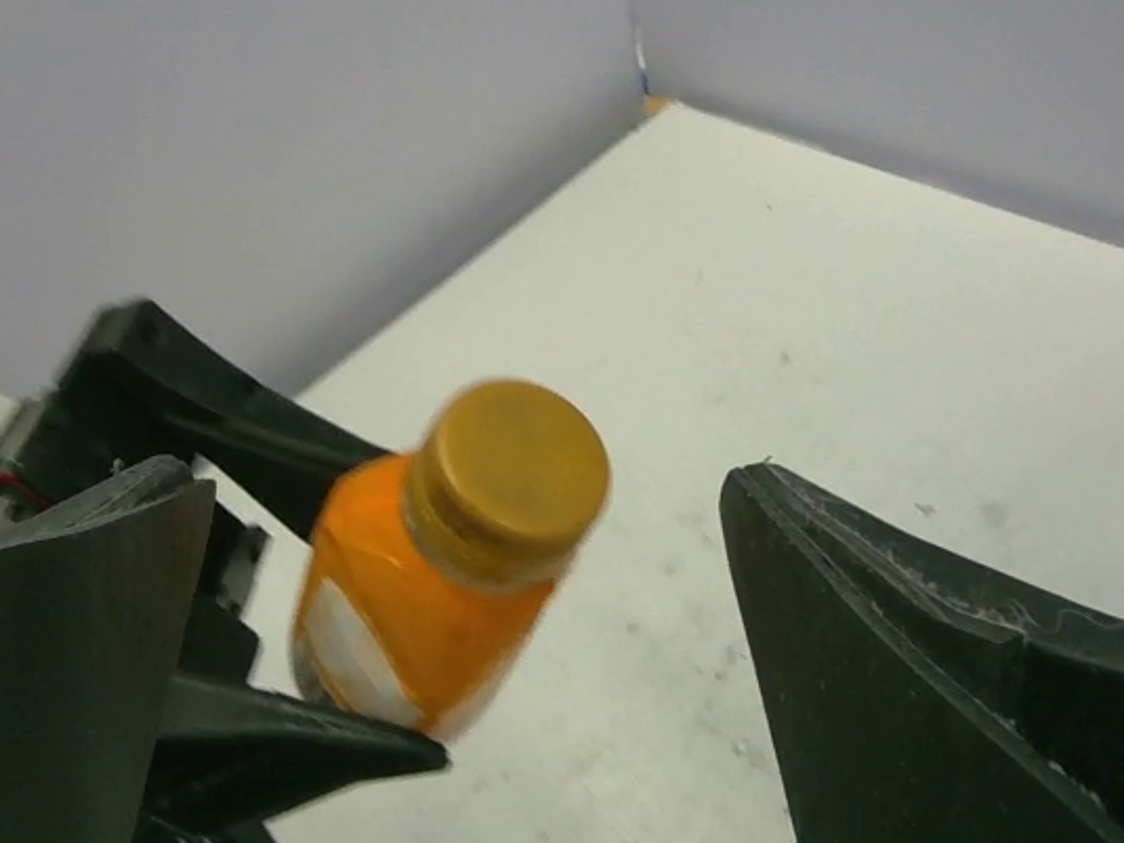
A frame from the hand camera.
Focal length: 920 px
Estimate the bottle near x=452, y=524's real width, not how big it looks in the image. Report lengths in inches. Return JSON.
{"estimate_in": 2.2}

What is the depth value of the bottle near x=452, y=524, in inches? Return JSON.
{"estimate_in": 7.3}

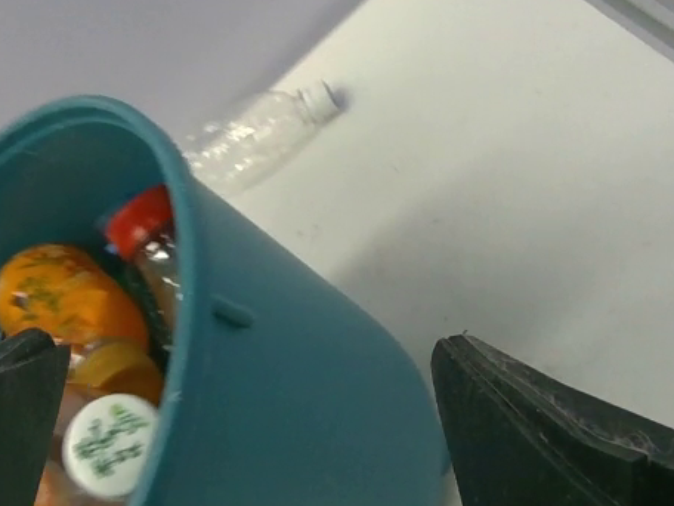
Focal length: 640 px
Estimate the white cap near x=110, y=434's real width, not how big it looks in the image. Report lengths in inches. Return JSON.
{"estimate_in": 1.0}

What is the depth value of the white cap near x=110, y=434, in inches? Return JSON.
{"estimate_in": 7.2}

